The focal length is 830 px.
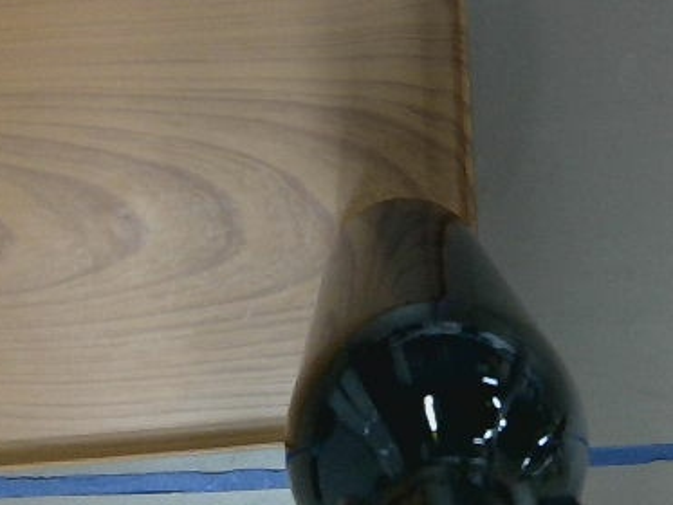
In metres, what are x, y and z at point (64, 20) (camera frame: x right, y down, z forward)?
(-0.116, -0.100, 0.367)

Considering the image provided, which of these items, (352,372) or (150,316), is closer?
(352,372)

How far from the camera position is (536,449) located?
0.180 m

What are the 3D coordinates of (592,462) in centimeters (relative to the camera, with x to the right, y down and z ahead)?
(12.6, 10.3, 40.3)

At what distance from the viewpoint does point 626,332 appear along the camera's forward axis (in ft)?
1.283

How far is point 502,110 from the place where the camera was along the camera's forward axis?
0.373 metres

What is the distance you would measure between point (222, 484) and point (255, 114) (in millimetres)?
176

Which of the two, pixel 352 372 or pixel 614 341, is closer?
pixel 352 372

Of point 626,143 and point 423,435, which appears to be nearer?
point 423,435

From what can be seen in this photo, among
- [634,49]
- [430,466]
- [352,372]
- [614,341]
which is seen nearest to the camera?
[430,466]

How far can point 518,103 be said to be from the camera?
372 millimetres

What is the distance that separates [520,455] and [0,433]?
300 millimetres

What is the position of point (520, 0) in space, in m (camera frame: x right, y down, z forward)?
(0.082, -0.112, 0.364)

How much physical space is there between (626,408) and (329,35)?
226mm

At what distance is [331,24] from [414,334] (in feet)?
0.697

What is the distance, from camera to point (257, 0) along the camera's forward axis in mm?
364

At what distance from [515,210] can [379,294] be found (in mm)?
181

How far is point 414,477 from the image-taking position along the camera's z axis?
0.167 m

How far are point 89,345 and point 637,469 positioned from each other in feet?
0.885

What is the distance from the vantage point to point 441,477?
0.163 meters

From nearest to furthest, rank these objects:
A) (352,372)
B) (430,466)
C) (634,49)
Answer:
(430,466) < (352,372) < (634,49)

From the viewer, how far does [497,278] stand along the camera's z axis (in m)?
0.247

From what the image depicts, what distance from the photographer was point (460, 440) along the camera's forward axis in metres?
0.173
